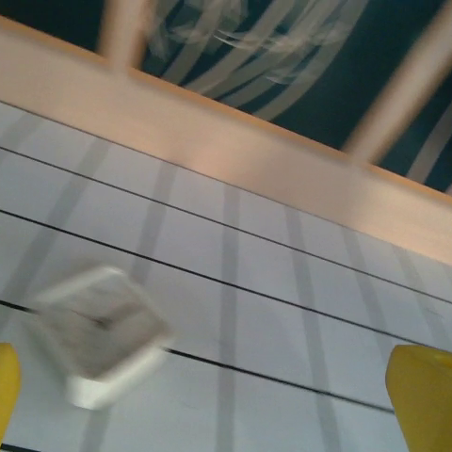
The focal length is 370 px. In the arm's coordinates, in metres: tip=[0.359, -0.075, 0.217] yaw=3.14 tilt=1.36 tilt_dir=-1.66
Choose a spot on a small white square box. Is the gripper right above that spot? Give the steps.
Small white square box: pixel (100, 334)
Going straight down, the gripper lands: below the picture
Error right in the picture ≈ -0.014 m
Error up in the picture ≈ 0.117 m
Picture right, in the arm's axes = (cos(yaw), sin(yaw)) = (cos(3.14), sin(3.14)) = (-1.000, 0.002)
Picture up, in the arm's axes = (-sin(yaw), cos(yaw)) = (-0.002, -1.000)
Move = error right * picture right + error up * picture up = -0.014 * (-1.000, 0.002) + 0.117 * (-0.002, -1.000) = (0.014, -0.117) m
Goal = tip + move = (0.359, -0.075) + (0.014, -0.117) = (0.373, -0.192) m
Length of the move = sqrt(0.014^2 + (-0.117)^2) = 0.118 m
Lined up (within 0.02 m)? 0.118 >= 0.02, so no
